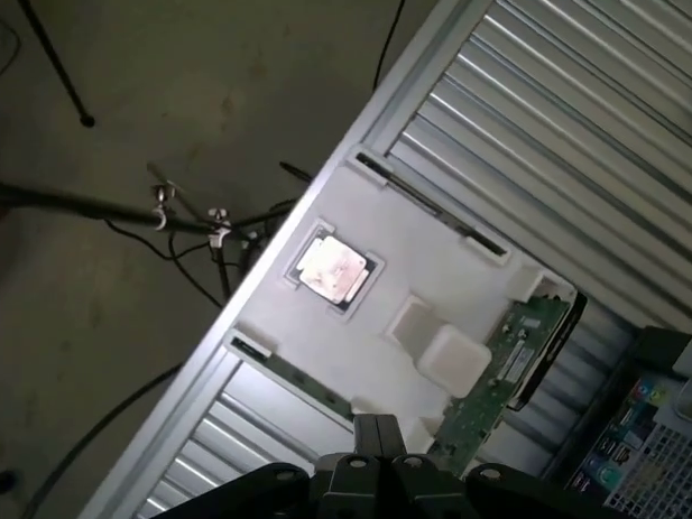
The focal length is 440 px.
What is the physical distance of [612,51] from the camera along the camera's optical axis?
0.373 metres

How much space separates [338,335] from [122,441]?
111.5cm

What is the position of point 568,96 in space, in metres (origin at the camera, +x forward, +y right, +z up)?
(0.371, 0.187, 0.137)

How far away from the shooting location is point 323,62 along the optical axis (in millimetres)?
1214

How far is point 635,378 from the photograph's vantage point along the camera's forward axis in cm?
35.2

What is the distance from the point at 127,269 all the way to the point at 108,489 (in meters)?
0.955

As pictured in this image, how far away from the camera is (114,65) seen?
1.210 m

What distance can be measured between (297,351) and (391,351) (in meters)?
0.076

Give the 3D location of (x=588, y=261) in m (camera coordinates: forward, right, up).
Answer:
(0.371, 0.204, -0.002)

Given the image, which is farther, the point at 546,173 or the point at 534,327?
the point at 546,173

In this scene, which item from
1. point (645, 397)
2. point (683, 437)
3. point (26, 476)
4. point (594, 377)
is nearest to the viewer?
point (683, 437)

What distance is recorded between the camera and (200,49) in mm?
1217

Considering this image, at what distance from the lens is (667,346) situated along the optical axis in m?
0.328

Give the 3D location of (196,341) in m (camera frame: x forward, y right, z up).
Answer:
(1.194, -0.406, -0.223)

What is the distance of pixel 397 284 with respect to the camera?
1.164 feet

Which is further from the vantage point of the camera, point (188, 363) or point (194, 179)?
point (194, 179)

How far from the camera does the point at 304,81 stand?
1.212m

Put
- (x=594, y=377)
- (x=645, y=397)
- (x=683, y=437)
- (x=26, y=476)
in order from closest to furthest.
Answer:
1. (x=683, y=437)
2. (x=645, y=397)
3. (x=594, y=377)
4. (x=26, y=476)

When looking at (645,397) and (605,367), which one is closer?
(645,397)

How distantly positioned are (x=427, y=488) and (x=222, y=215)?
0.789 m

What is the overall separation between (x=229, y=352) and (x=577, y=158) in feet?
1.088

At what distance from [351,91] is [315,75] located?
109mm

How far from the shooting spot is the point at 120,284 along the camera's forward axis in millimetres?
1202
